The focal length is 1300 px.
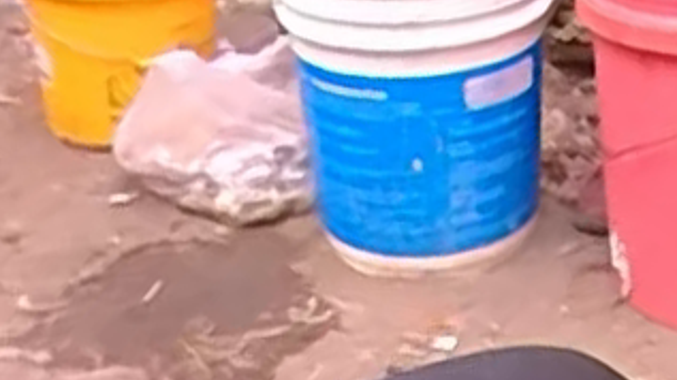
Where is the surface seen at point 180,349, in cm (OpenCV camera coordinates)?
(-15.7, 16.1, 136.0)

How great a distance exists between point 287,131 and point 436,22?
1.070ft

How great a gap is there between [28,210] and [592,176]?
687 millimetres

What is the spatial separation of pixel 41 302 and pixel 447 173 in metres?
0.459

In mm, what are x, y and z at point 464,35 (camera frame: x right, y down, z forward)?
(126, -155, 1297)

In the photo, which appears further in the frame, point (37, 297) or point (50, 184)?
point (50, 184)

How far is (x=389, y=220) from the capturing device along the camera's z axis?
54.63 inches

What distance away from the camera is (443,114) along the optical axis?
1.326 meters

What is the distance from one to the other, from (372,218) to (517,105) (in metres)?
0.197

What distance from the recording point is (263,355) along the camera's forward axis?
53.31 inches

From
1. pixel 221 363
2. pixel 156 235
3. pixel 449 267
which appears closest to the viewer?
pixel 221 363

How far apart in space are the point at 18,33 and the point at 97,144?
25.82 inches

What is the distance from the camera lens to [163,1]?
171.1 centimetres

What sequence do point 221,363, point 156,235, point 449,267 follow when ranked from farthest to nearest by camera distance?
1. point 156,235
2. point 449,267
3. point 221,363

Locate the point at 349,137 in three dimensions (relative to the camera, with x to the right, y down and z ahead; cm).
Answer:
(1.2, -5.5, 138.0)

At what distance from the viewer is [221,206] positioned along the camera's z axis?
62.25 inches

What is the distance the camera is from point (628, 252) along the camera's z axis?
1.338 meters

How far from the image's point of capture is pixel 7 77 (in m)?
2.006

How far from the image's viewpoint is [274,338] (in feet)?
4.510

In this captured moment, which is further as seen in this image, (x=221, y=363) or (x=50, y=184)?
(x=50, y=184)

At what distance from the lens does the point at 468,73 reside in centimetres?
131.0

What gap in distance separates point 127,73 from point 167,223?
0.766ft
